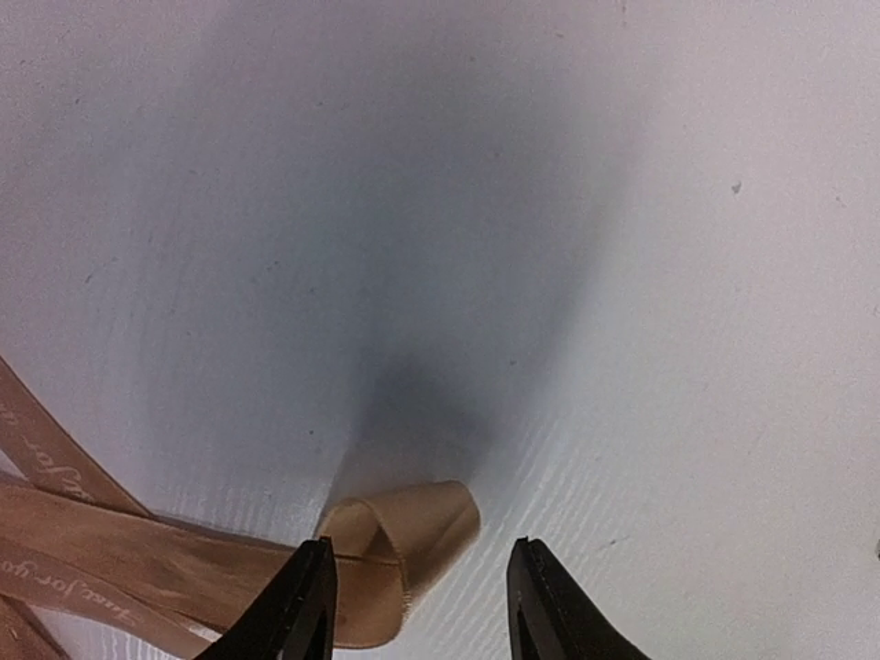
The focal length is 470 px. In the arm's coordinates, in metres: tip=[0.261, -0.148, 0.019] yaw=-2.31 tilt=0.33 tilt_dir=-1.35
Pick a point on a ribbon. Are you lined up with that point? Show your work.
Ribbon: at (87, 553)
Where the gripper would land: (418, 523)
Error right in the picture ≈ -0.100 m
Error up in the picture ≈ -0.018 m
Picture right, in the arm's axes = (cos(yaw), sin(yaw)) = (cos(-2.31), sin(-2.31)) = (-0.674, -0.739)
Picture up, in the arm's axes = (-sin(yaw), cos(yaw)) = (0.739, -0.674)
Move = error right · picture right + error up · picture up = -0.100 · (-0.674, -0.739) + (-0.018) · (0.739, -0.674) = (0.054, 0.086) m
Goal = tip + move = (0.261, -0.148) + (0.054, 0.086) = (0.315, -0.062) m
Distance to move = √(0.054² + 0.086²) = 0.102 m
Lined up (within 0.02 m)? 0.102 ≥ 0.02, so no
